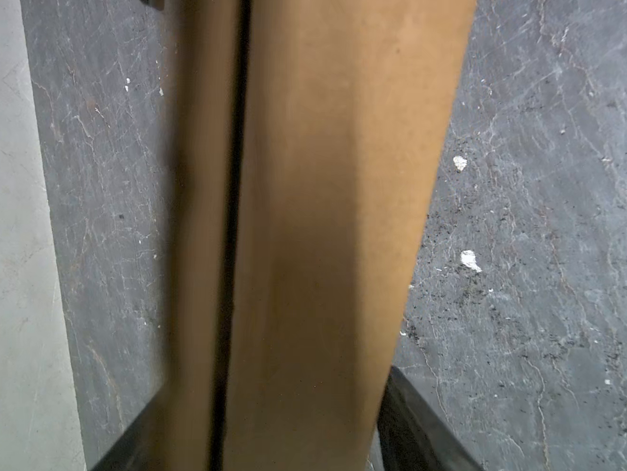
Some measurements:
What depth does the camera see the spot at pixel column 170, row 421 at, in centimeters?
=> 8.4 cm
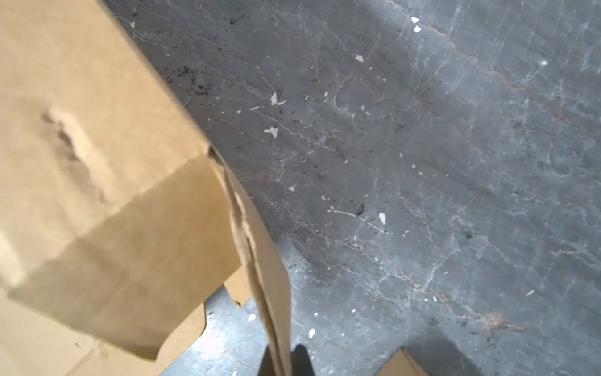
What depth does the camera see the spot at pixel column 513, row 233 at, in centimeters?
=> 25.5 cm
